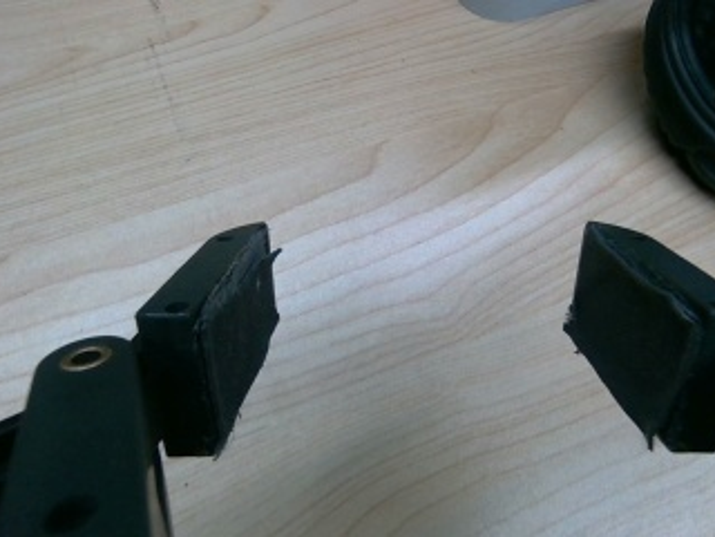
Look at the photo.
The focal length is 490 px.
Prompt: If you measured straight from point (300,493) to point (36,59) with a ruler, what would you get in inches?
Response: 8.0

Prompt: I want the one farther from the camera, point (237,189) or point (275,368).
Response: point (237,189)

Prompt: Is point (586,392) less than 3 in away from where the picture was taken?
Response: no

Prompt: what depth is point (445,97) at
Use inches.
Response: 7.9

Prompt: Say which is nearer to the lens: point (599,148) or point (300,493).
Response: point (300,493)

